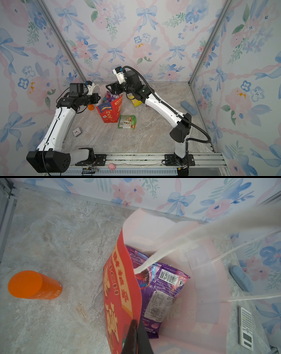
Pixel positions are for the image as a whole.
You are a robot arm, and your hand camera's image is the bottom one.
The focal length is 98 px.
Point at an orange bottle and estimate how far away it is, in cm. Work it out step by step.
Location: (32, 285)
Edges: (33, 298), (36, 272)
Size in the image = sqrt((36 - 33)**2 + (298 - 272)**2) = 26 px
True size ~ 5.2 cm
Distance from the camera = focal length * true size / size in the image = 98 * 5.2 / 26 = 19.6 cm
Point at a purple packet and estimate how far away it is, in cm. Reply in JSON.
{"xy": [159, 294], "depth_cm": 19.0}
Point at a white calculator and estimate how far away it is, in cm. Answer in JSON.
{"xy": [246, 328], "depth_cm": 48.7}
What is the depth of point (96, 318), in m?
0.304
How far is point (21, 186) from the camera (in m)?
0.346
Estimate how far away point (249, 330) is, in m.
0.493
